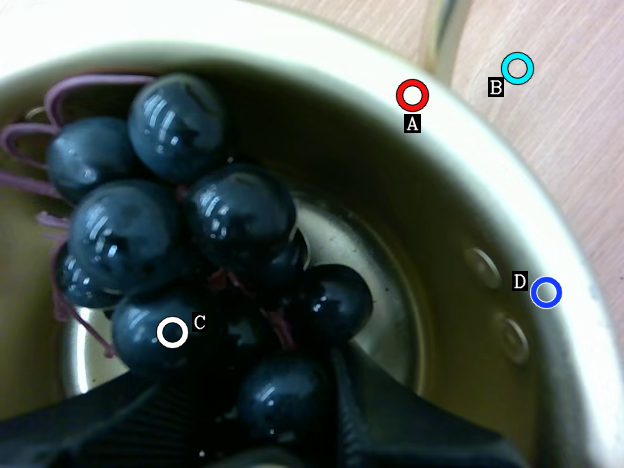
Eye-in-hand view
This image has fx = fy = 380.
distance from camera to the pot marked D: 61mm
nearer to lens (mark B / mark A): mark A
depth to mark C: 70mm
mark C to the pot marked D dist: 65mm
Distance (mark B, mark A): 97mm
